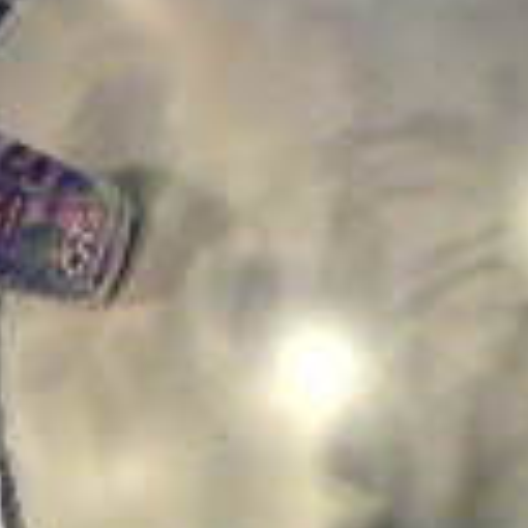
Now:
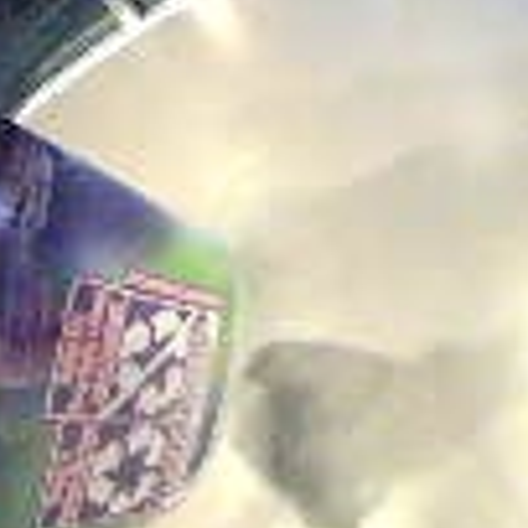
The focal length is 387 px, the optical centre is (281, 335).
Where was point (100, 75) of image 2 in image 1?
out of view
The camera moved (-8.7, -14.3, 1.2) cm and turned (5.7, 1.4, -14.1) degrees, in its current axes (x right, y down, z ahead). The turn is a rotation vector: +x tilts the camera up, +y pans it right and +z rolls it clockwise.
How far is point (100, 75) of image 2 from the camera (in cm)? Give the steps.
In image 1: out of view, so can't triangulate
Depth by eye ≈ 43.3 cm
